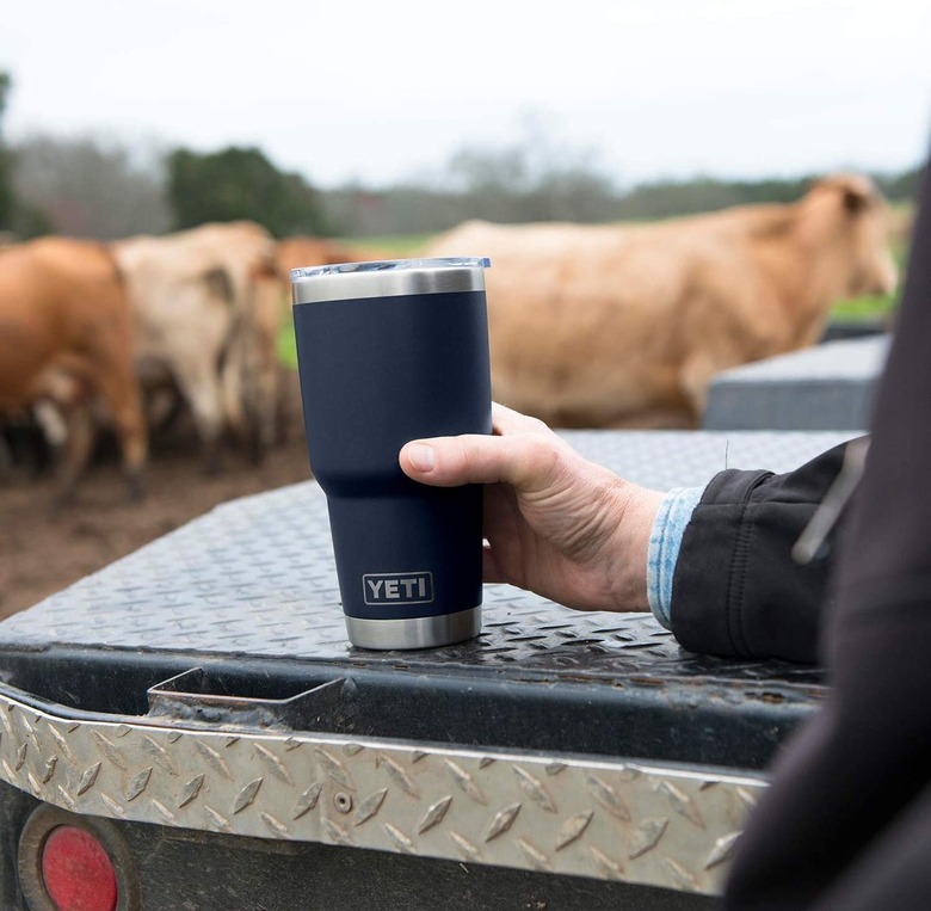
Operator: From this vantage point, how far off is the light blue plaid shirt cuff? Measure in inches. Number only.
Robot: 41.0
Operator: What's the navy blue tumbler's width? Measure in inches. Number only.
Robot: 3.7
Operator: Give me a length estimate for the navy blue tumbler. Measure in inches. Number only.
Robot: 7.8
